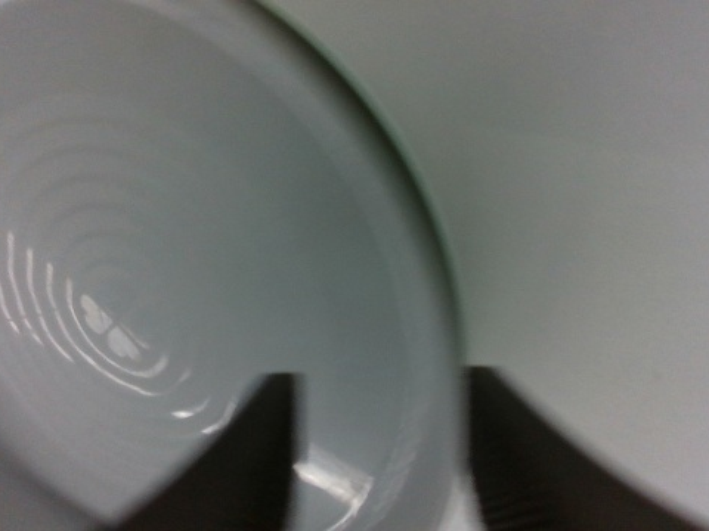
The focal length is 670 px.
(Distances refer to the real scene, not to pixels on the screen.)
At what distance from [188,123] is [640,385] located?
5.17 inches

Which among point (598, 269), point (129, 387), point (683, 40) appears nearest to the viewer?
point (683, 40)

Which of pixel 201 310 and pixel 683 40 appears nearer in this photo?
pixel 683 40

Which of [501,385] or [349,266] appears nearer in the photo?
[501,385]

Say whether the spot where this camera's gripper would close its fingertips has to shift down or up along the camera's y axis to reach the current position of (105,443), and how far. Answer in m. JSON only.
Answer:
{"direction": "down", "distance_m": 0.021}

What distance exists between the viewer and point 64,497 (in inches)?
7.97

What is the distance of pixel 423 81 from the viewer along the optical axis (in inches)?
6.21

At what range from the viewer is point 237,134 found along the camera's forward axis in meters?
0.165

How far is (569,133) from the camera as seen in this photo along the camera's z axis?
15.6 cm

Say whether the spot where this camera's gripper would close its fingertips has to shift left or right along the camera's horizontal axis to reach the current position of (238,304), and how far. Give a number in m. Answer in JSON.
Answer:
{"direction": "left", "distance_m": 0.038}

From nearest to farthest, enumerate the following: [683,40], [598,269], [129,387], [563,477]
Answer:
[563,477], [683,40], [598,269], [129,387]

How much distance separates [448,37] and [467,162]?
2.9 centimetres

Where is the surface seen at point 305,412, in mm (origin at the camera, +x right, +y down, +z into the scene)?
(-14, 41, 184)

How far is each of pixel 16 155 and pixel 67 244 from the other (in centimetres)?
2.7

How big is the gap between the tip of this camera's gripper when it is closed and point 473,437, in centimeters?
2.3

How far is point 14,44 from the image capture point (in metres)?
0.172

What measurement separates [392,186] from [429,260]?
0.066ft

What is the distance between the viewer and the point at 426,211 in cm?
16.2

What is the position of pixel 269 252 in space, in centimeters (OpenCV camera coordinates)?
(-2.2, -0.3, 17.5)

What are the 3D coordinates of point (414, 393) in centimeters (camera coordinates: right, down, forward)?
(1.6, 3.3, 17.3)

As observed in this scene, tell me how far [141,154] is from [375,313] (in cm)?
7.3

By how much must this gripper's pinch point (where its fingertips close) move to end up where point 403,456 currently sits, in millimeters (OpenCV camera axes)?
(7, 18, 60)

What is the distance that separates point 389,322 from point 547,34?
0.253 feet

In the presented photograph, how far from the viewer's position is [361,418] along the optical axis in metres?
0.179

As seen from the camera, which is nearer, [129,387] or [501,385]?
[501,385]

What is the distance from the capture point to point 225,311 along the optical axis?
181 mm

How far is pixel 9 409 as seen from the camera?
20.5 cm
